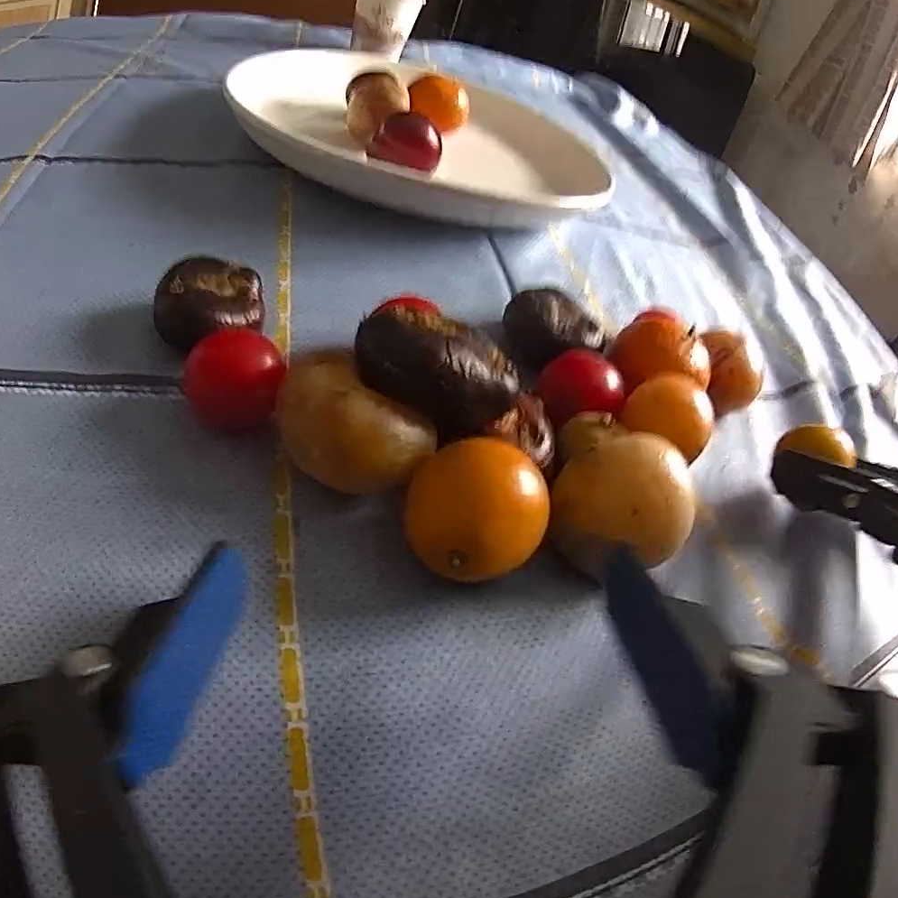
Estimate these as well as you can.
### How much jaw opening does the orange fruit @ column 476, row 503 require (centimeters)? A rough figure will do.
4

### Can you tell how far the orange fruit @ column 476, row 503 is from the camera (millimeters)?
132

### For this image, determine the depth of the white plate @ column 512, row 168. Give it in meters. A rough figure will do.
0.37

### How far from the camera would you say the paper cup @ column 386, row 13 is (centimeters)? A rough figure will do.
46

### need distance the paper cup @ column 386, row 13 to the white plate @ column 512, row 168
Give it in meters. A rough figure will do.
0.27

